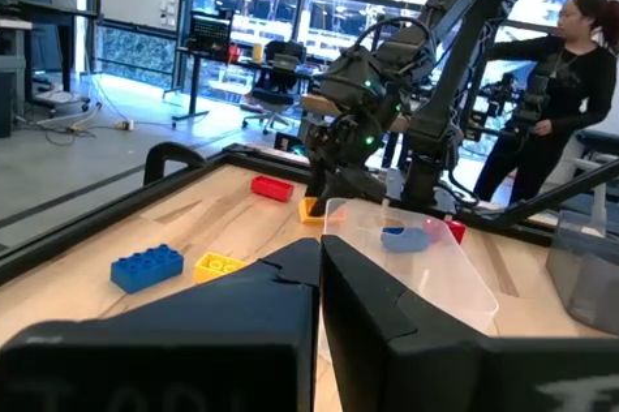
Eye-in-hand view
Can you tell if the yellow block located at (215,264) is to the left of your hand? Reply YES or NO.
YES.
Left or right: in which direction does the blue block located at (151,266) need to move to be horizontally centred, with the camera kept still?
Right.
